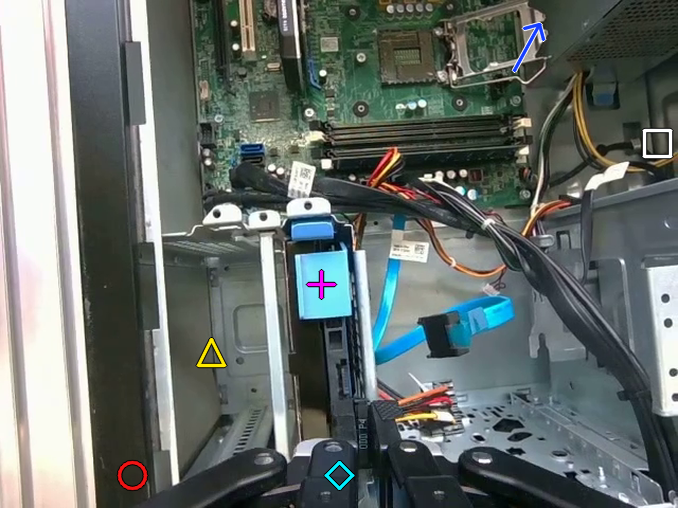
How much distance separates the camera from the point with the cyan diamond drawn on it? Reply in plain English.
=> In camera coordinates, the point with the cyan diamond drawn on it has a depth of 4 in.
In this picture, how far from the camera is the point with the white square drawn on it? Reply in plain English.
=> In this image, the depth of the point with the white square drawn on it is roughly 13 in.
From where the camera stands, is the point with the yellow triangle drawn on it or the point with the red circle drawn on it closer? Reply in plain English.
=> Of the point with the yellow triangle drawn on it and the point with the red circle drawn on it, nearest the camera position is the point with the red circle drawn on it.
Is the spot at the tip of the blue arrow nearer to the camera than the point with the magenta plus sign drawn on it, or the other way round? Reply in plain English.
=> When the point with the magenta plus sign drawn on it and the spot at the tip of the blue arrow are compared by distance to the camera, the closer is the point with the magenta plus sign drawn on it.
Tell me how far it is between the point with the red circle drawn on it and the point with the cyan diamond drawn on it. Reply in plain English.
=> The point with the red circle drawn on it and the point with the cyan diamond drawn on it are 4 in apart.
